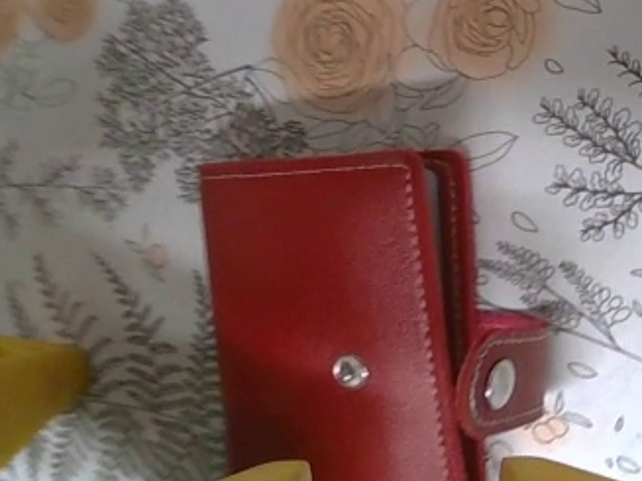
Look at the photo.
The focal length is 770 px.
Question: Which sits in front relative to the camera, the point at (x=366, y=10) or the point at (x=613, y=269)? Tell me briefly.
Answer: The point at (x=613, y=269) sits closer.

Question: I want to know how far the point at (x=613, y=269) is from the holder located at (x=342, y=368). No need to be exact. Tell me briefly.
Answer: That's roughly 7 centimetres.

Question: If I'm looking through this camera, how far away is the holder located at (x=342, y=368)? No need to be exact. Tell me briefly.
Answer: Somewhere near 19 centimetres.

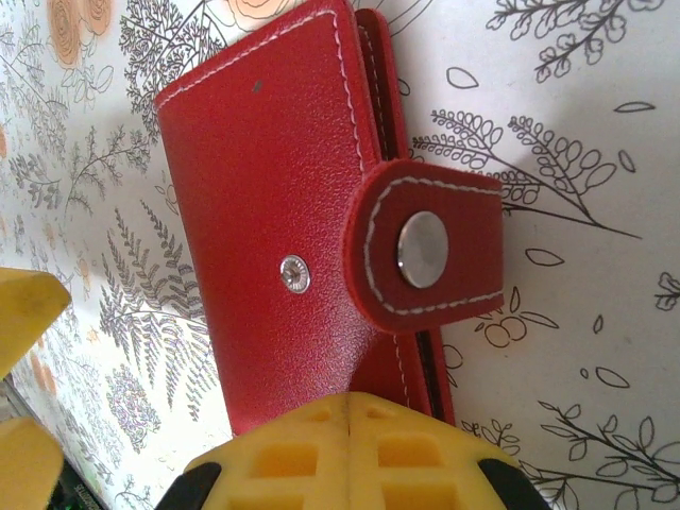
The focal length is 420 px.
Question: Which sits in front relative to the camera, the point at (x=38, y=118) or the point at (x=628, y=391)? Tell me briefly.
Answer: The point at (x=628, y=391) sits closer.

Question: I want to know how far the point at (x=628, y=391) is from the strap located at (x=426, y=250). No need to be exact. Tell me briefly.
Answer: That's roughly 5 centimetres.

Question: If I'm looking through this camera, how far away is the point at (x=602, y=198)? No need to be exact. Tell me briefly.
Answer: Somewhere near 7 centimetres.

